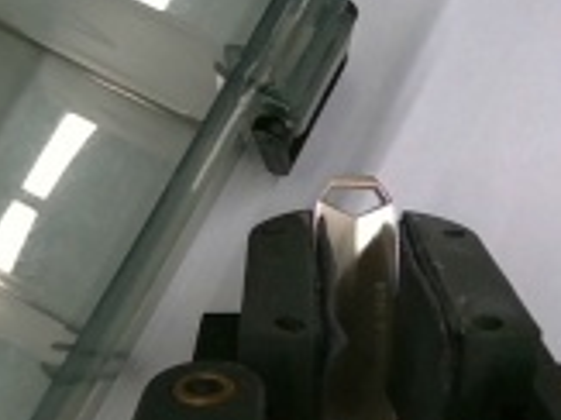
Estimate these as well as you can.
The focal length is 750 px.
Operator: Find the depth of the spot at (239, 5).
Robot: Around 0.155m.
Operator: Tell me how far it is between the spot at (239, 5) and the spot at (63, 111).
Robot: approx 0.041m
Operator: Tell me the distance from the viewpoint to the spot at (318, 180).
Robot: The camera is 0.147m from the spot at (318, 180).
